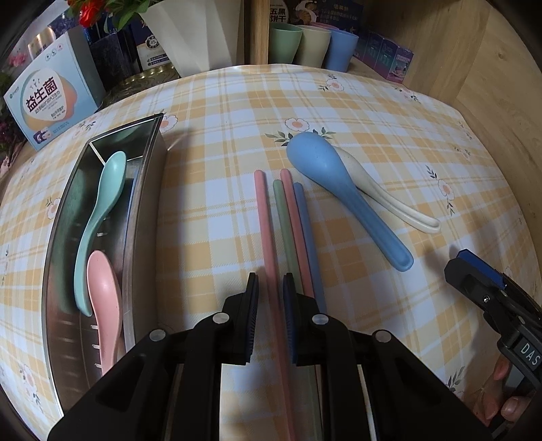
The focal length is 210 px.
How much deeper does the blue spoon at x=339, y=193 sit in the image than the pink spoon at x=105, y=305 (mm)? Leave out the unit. 54
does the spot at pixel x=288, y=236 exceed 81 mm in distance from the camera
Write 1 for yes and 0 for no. 1
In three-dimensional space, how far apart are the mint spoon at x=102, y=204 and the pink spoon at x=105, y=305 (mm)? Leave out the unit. 88
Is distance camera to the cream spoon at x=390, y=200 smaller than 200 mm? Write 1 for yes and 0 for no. 1
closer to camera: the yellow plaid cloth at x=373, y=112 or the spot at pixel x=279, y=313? spot at pixel x=279, y=313
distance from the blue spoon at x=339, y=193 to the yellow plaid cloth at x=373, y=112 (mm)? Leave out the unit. 185
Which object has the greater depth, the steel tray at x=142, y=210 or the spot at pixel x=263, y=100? spot at pixel x=263, y=100
